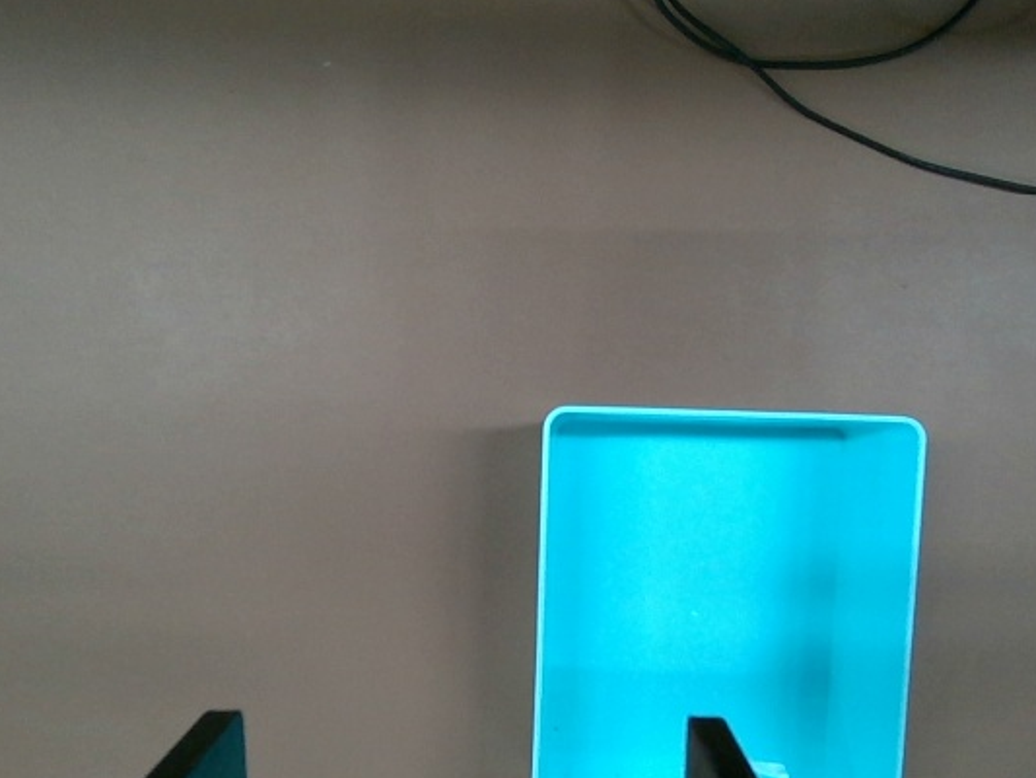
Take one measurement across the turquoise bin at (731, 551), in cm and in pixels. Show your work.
True size: about 26.3 cm
Opposite edges: (536, 645), (907, 658)
Size in the image = sqrt((907 - 536)^2 + (658 - 645)^2) = 371 px
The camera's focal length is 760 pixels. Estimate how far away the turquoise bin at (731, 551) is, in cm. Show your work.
Depth = focal length * true size / size in the image = 760 * 26.3 / 371 = 53.9 cm
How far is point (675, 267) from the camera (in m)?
0.57
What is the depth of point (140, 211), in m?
0.57
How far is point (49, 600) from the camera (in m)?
0.59
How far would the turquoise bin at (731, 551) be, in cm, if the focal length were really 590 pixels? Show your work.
Depth = focal length * true size / size in the image = 590 * 26.3 / 371 = 41.8 cm
